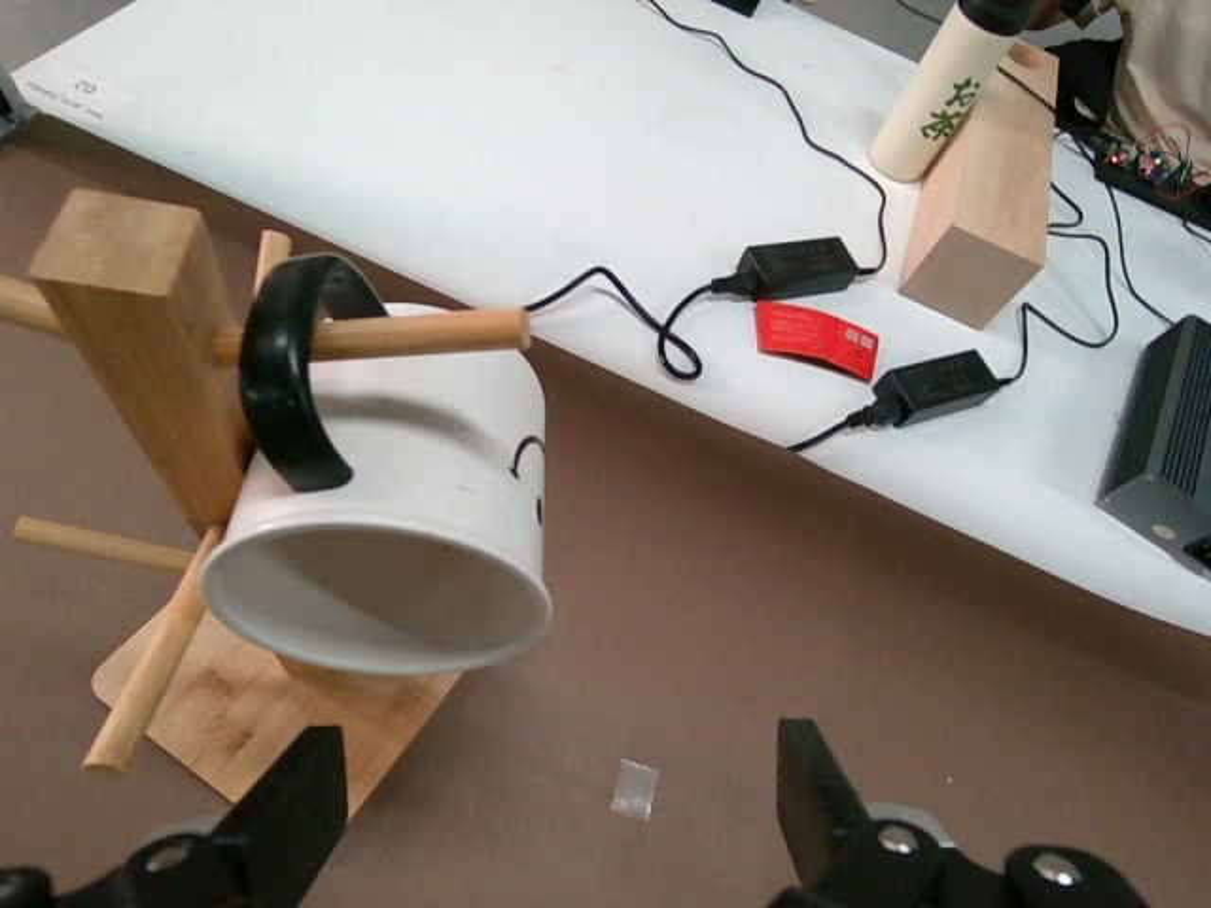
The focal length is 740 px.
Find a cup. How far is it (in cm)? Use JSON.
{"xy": [405, 568], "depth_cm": 24.5}
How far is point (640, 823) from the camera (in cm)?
42.9
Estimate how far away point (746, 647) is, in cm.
49.9
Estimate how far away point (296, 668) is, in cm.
41.1
